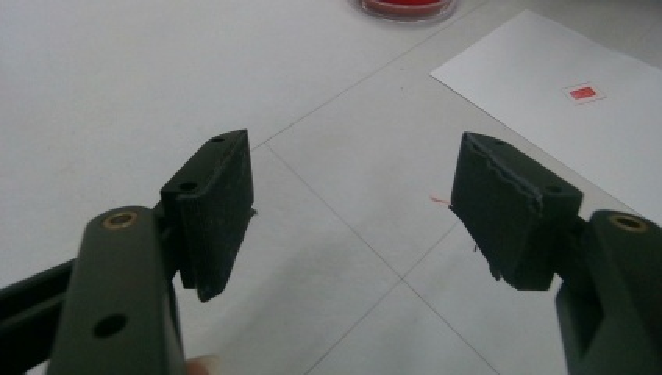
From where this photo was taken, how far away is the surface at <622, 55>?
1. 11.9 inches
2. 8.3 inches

2

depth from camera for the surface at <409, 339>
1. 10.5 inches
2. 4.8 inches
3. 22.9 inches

2

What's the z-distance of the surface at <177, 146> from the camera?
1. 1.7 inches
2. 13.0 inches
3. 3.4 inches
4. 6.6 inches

4

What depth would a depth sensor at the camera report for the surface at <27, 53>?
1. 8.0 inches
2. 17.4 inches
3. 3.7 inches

1

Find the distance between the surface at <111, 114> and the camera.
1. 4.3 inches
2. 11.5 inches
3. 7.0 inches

3

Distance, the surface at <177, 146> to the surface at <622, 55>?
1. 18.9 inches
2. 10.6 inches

2

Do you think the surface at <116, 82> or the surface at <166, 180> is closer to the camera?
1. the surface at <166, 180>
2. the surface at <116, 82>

1

